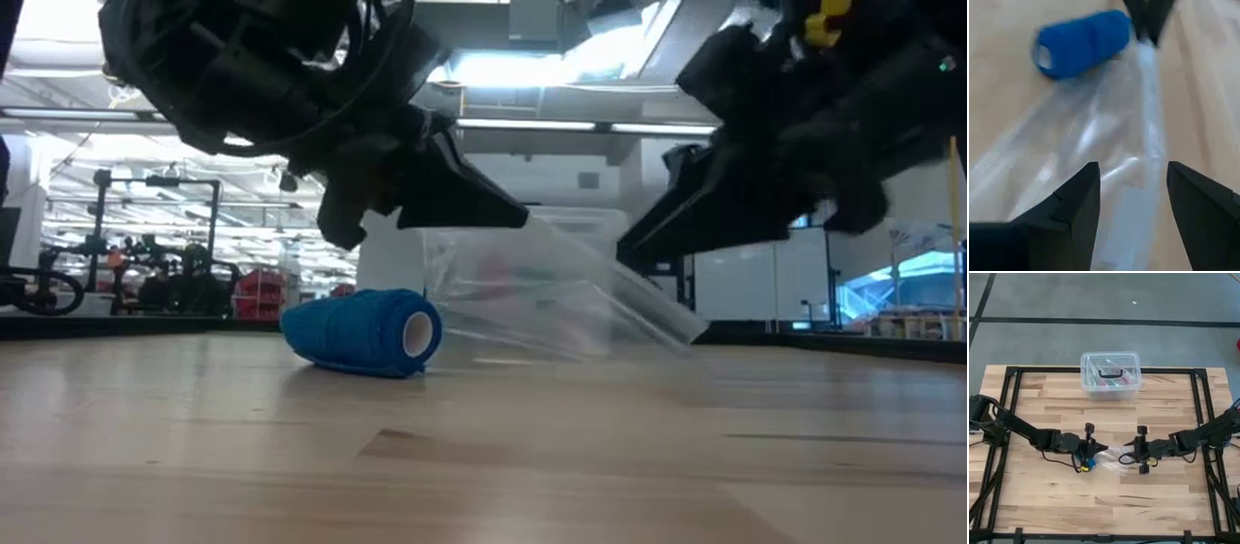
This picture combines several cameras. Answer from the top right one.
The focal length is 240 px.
tcp to the roll seen at <1083, 43> along the approach axis, how far
Tell me briefly.
Answer:
128 millimetres along the approach axis.
In the left-right direction, how far is the roll seen at <1083, 43> from the fingers? Tell me briefly.
Answer:
Probably 36 millimetres to the left.
Does the robot need to move its hand up or down, as its camera sees things, to point at the roll seen at <1083, 43>? Tell me briefly.
Answer:
Up, in the camera frame.
